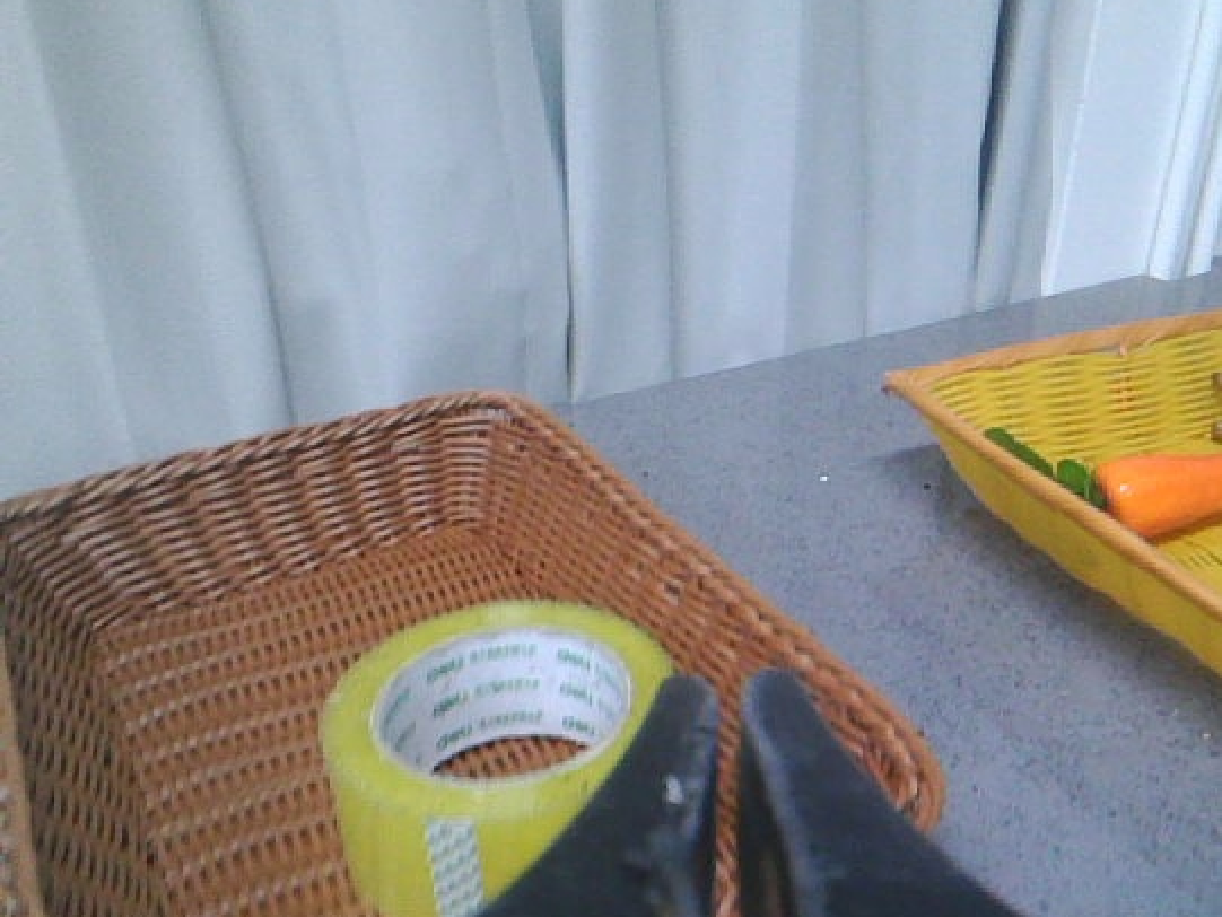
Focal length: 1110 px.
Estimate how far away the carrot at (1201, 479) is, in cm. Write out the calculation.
Actual size: about 3.2 cm
Edge pixels: (1200, 455), (1205, 520)
Apparent size = sqrt((1205 - 1200)^2 + (520 - 455)^2) = 65 px
Distance from the camera = focal length * actual size / apparent size = 1110 * 3.2 / 65 = 54.6 cm
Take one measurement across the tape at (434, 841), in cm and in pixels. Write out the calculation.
Actual size: about 11.1 cm
Edge pixels: (351, 870), (580, 605)
Apparent size = sqrt((580 - 351)^2 + (870 - 605)^2) = 350 px
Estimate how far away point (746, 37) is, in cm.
65.9
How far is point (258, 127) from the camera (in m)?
0.56
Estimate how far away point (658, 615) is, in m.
0.43
